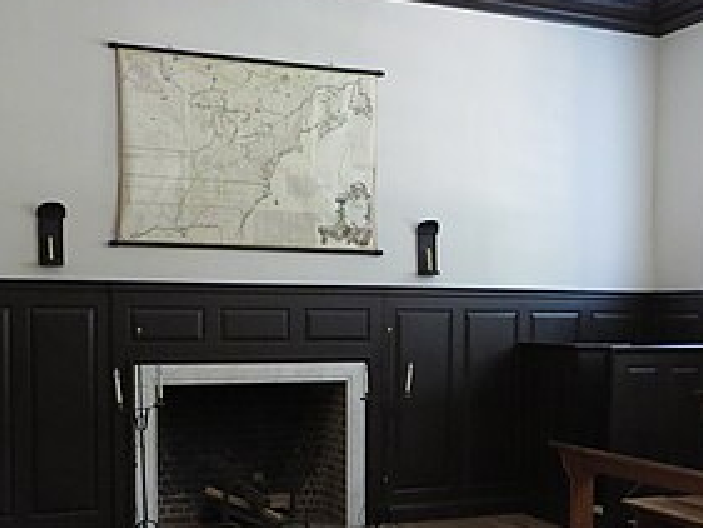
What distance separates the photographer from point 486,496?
668 cm

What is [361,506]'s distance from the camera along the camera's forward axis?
252 inches

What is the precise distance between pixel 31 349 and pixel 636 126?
3862 mm

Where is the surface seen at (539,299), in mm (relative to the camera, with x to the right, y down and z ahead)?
(1137, 209, 6881)

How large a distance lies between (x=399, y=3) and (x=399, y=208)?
1.15m

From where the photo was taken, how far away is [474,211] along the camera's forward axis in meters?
6.75

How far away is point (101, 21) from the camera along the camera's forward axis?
6.07m

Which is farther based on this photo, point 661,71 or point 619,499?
point 661,71

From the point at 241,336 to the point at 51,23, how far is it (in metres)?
1.80

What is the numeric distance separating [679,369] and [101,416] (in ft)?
10.0

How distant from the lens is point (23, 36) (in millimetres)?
5946

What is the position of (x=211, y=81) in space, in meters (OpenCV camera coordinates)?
(-0.72, -0.94, 6.23)

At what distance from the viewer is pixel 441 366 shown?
6.62 metres

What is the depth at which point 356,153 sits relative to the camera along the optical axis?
6.48 metres

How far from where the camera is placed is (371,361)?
21.2 feet

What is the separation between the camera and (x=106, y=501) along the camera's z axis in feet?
19.6

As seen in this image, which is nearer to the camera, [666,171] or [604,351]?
[604,351]

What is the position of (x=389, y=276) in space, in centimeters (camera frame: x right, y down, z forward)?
(22, 7, 653)

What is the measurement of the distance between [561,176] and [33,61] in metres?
3.04

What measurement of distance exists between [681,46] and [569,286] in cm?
164
